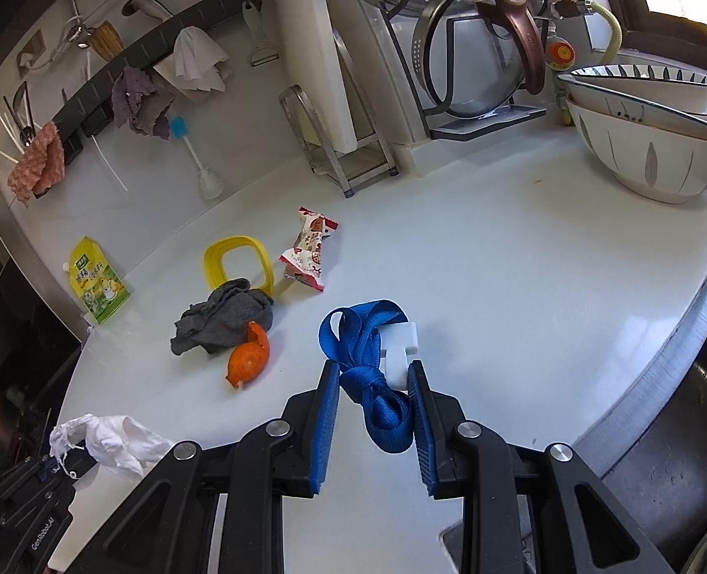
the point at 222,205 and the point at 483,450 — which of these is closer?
the point at 483,450

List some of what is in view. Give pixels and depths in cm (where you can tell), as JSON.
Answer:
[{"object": "grey cloth", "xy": [224, 320], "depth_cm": 23.7}, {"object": "blue strap", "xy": [371, 360], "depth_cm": 12.5}, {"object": "orange peel", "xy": [250, 358], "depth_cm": 20.8}, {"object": "white plastic clip", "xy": [401, 353], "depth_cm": 13.2}, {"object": "red-and-white snack wrapper", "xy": [309, 251], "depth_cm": 27.8}, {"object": "yellow ring lid", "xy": [236, 263]}]

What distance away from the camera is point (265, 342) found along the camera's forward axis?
22.1 cm

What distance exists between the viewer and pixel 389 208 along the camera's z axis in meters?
0.33

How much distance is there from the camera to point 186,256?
0.53 meters

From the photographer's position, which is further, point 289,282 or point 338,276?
point 289,282

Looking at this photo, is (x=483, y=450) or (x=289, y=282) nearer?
(x=483, y=450)

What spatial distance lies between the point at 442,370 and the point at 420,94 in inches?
12.31

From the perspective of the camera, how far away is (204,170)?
50.0cm

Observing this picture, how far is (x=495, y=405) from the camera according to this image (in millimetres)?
135

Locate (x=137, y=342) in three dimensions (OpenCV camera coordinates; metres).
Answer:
(-0.315, 0.075, 0.359)

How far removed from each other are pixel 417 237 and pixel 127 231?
58.4cm

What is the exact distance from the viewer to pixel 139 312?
0.44 metres

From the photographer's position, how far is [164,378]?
0.27 meters

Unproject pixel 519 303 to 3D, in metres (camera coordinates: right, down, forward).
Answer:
(0.105, 0.010, 0.174)

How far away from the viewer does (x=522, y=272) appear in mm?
191

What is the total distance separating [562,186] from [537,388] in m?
0.23

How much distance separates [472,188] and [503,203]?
1.98 inches
